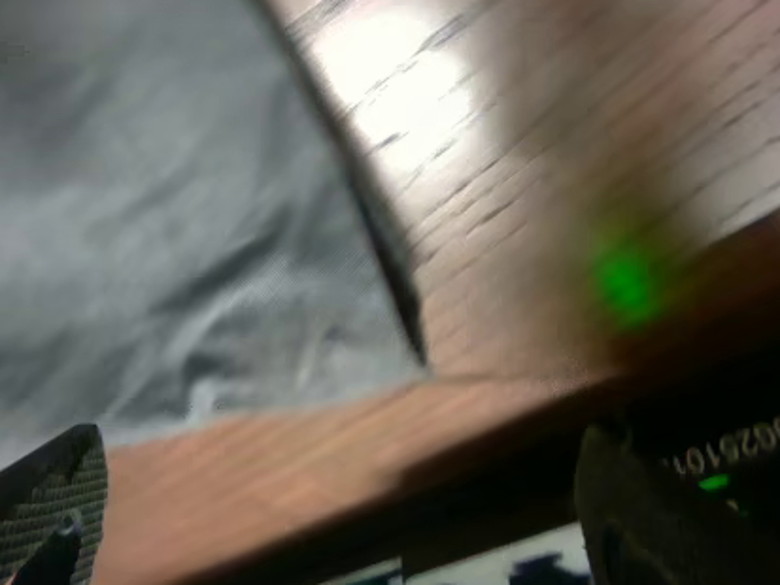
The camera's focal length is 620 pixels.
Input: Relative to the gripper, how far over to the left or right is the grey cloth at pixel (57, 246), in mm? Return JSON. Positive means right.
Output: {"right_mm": -62}
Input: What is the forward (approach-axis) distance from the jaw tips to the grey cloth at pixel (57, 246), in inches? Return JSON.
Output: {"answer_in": 2.0}
